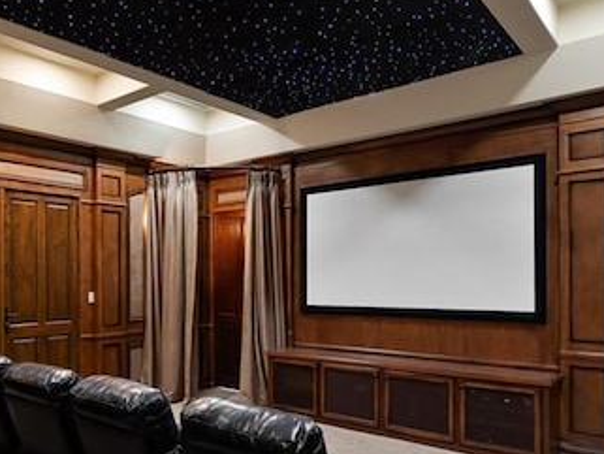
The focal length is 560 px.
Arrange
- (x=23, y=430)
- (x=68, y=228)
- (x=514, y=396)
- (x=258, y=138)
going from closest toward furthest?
(x=23, y=430), (x=514, y=396), (x=68, y=228), (x=258, y=138)

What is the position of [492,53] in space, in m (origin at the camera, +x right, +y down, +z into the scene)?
(1.31, -1.21, 4.45)

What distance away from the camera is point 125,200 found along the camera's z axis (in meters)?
5.52

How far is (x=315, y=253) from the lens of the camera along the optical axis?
5652mm

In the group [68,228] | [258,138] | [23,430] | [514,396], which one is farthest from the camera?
[258,138]

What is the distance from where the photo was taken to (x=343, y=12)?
3.54 metres

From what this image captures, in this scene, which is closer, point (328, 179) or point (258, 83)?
point (258, 83)

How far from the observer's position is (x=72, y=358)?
4883 millimetres

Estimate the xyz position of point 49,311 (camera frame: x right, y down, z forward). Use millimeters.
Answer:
(-2309, 767, 4741)

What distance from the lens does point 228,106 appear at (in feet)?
16.1

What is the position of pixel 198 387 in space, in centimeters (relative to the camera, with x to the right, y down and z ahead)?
(-115, 177, 592)

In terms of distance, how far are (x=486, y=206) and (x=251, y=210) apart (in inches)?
85.6

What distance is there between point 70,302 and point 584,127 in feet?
14.3

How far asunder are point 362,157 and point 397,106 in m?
0.61

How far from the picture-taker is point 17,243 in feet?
14.9

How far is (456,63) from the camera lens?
4564 mm

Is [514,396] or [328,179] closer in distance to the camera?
[514,396]

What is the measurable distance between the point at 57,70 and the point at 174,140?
1.43 meters

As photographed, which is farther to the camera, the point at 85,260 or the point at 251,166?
the point at 251,166

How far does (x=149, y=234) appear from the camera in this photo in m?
5.70

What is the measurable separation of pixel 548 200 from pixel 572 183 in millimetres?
203

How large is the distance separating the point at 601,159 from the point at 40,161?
4407 millimetres

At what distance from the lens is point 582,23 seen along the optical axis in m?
4.43
